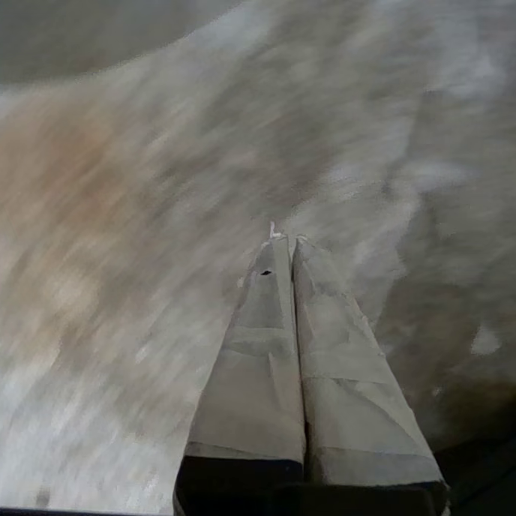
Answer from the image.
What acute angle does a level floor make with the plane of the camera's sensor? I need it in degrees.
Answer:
7
